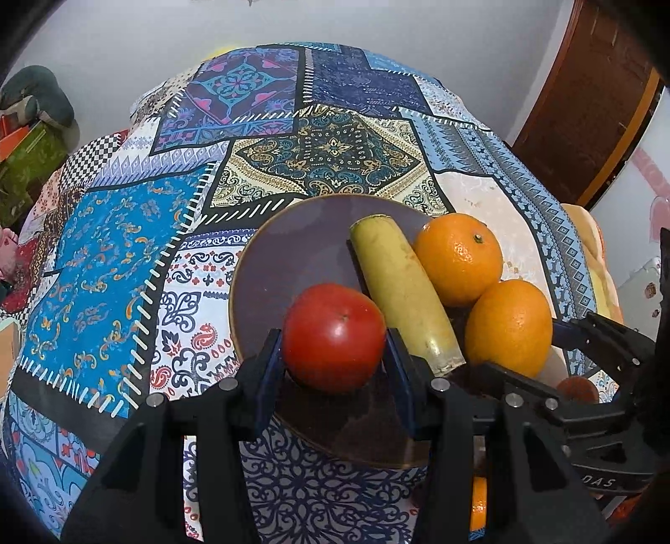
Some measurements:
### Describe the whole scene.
A black gripper reaches over a round, dark plate of produce, with its jaws on either side of a red tomato. A pale yellow cylindrical piece and orange fruits are also on the plate, which rests on a colorful patchwork-patterned cloth. A light wall and a brown door are in the background.

### Given 30 centimeters, is the round brown plate @ (289,250) nearer the camera than that?
yes

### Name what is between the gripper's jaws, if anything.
A red tomato

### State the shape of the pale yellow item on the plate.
A long cylinder

### Taking depth into account, what's the distance between the spot @ (401,288) and the round brown plate @ (289,250)? A rough figure will do.
approx. 8 centimeters

